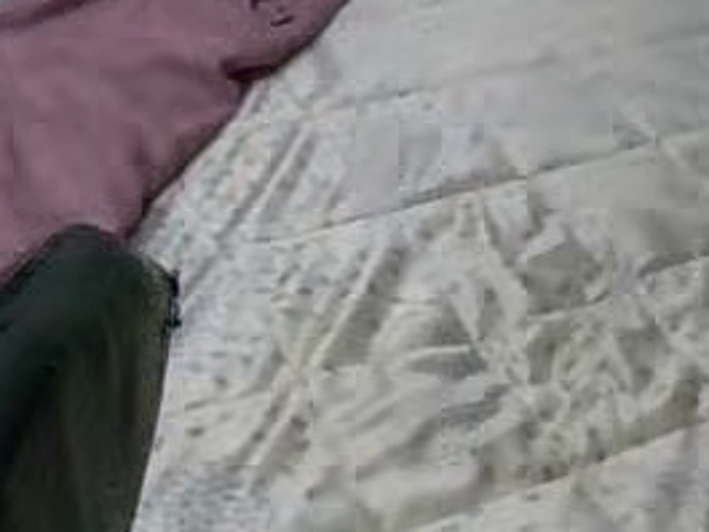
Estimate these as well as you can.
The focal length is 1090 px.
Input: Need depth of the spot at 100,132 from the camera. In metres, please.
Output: 0.611
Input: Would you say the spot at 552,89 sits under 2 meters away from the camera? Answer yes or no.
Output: yes
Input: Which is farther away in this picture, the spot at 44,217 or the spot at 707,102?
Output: spot at 707,102
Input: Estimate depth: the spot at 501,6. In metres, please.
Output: 0.783
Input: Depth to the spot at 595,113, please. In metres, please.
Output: 0.695
